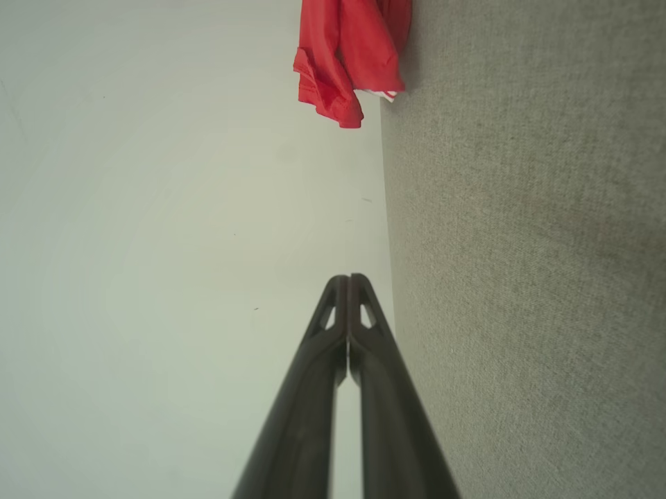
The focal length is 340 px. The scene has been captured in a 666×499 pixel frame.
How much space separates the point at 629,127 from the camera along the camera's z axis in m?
0.09

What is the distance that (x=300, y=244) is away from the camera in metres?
0.59

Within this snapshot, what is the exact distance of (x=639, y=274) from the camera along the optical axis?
0.297ft

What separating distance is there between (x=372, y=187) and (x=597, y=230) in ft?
1.53

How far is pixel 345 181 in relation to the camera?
0.55 metres

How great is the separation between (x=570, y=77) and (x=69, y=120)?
0.59 m

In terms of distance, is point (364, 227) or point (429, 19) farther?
point (364, 227)

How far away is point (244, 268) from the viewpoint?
60.5 centimetres

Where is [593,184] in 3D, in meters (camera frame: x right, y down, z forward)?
(0.080, -0.020, 0.098)

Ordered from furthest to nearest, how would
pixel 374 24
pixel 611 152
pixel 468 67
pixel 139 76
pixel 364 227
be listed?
pixel 364 227
pixel 139 76
pixel 374 24
pixel 468 67
pixel 611 152

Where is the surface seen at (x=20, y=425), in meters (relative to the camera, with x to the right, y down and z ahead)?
(-0.664, 0.375, 0.744)

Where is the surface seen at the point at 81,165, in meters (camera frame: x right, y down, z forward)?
(-0.362, -0.122, 0.511)

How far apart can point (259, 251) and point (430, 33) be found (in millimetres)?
456

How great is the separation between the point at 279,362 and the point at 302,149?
429 mm

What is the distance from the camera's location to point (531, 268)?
136 millimetres

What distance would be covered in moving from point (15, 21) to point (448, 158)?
56.3 centimetres

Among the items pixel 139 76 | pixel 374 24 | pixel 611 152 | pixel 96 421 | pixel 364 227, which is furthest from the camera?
pixel 96 421

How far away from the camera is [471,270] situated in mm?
187

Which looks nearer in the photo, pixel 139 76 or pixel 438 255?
pixel 438 255

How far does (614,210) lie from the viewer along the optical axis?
92 mm

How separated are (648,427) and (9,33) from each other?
684 millimetres

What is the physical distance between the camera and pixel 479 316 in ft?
0.60

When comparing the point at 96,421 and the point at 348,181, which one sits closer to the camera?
the point at 348,181
